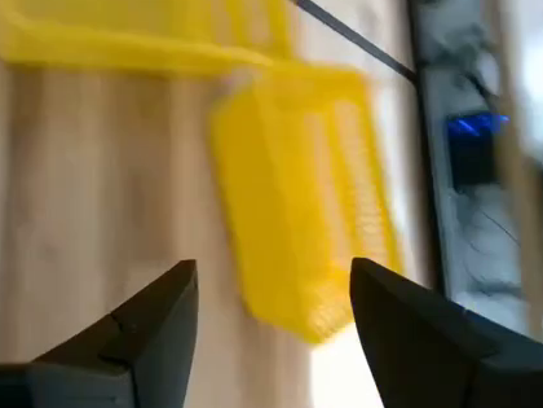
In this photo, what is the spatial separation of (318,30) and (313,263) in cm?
19.9

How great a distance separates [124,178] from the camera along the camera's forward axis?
0.207 m

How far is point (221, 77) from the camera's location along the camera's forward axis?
26.8 centimetres

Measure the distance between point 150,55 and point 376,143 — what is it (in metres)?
0.159

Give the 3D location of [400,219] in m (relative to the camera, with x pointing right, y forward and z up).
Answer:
(0.123, 0.416, -0.015)

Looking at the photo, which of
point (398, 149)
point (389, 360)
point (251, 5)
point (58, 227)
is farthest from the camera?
point (398, 149)

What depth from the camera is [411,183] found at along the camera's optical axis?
446mm

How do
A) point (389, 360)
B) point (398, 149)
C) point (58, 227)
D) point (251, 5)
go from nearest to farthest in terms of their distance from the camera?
1. point (389, 360)
2. point (58, 227)
3. point (251, 5)
4. point (398, 149)

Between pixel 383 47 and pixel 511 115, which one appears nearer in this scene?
pixel 511 115

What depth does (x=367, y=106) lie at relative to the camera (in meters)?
0.286

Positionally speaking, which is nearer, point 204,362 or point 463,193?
point 204,362

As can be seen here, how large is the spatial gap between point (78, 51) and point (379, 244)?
0.217 meters

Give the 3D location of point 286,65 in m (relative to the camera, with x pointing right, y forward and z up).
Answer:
(0.008, 0.226, 0.074)

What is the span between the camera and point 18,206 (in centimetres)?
16.9

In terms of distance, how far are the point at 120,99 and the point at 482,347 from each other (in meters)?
0.199

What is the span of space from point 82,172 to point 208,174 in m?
0.077

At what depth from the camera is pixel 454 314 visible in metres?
0.076

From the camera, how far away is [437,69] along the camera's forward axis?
18.46 inches

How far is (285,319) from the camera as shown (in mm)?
230

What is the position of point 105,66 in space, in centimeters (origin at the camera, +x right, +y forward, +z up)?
(-8.4, 20.4, 6.9)

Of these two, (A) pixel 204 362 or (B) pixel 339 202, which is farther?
(B) pixel 339 202

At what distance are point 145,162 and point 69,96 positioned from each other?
4.9cm

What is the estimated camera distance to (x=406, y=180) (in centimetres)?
44.0
